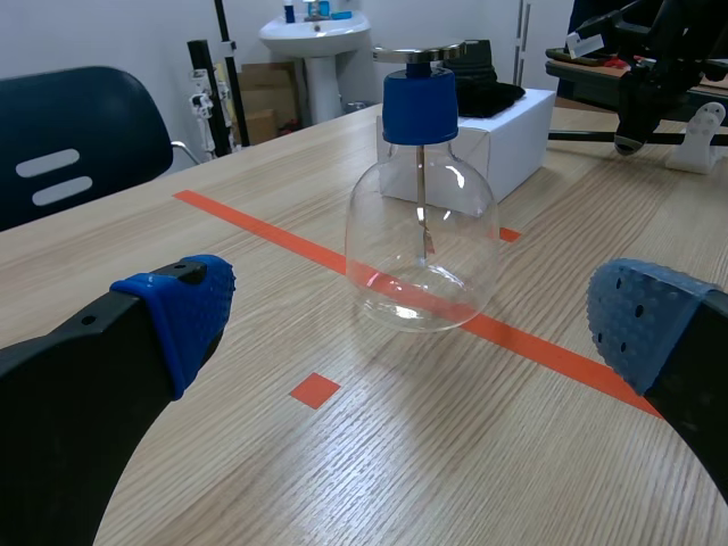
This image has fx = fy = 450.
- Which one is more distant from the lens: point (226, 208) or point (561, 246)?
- Between point (561, 246) and point (226, 208), the one that lies farther from the camera is point (226, 208).
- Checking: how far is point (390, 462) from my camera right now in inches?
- The depth of point (390, 462) is 8.0 in.
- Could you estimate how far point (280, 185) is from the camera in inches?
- The camera's distance to point (280, 185) comes out to 19.2 in.
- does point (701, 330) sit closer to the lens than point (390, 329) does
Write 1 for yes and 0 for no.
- 1
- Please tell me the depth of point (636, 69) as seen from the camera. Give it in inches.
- Point (636, 69) sits 16.9 in from the camera.
